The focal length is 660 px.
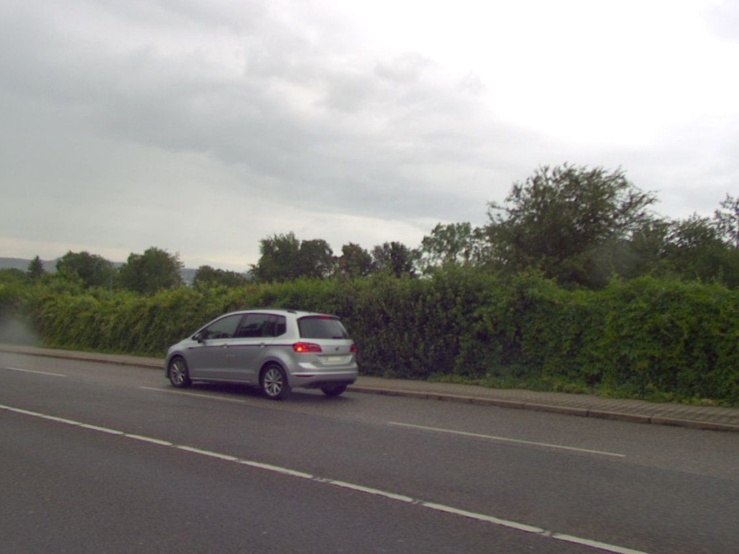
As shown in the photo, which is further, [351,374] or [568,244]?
[568,244]

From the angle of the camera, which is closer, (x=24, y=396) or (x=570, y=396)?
(x=24, y=396)

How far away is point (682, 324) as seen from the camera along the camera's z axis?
12020 mm

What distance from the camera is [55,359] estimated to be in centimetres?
2149

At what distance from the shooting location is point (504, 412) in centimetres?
1113

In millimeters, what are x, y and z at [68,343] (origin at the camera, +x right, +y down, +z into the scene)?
(-11758, 2504, 25164)

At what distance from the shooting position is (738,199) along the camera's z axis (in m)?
71.5

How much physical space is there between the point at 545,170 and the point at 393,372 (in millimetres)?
10477

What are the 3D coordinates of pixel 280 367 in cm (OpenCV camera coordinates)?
(-152, 150, 1115)

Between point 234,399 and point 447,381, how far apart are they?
16.4ft

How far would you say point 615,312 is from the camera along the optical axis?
42.5ft

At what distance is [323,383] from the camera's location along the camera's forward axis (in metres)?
10.5

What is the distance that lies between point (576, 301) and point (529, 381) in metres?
1.85

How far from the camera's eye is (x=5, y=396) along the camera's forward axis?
1077 cm

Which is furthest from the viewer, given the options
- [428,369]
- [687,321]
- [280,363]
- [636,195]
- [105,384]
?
[636,195]

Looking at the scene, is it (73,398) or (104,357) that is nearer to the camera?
(73,398)

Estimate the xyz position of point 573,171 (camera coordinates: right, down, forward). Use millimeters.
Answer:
(5229, -2628, 17553)

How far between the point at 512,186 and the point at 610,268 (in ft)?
12.9

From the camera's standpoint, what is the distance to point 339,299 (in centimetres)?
1700

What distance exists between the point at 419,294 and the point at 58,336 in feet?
55.0

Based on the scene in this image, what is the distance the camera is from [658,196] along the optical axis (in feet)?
54.4

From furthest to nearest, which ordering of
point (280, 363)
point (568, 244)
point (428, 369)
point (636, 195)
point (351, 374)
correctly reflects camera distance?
point (568, 244), point (636, 195), point (428, 369), point (280, 363), point (351, 374)

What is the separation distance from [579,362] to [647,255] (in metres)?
5.69
